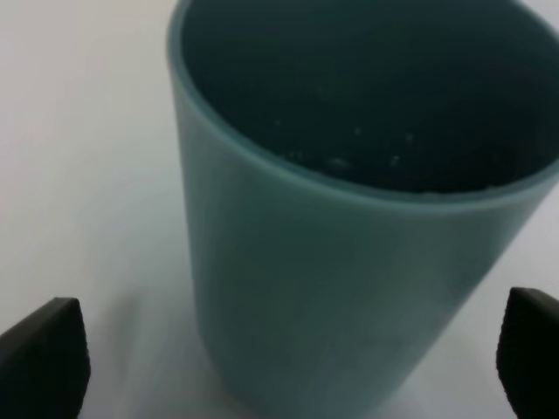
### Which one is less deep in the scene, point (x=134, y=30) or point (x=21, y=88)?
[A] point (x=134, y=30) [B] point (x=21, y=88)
B

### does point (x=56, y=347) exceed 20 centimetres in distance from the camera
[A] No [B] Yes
A

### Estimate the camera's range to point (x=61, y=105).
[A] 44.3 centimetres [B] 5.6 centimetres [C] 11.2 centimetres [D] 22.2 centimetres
D

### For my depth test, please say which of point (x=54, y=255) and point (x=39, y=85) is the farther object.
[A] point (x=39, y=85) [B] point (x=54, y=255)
A

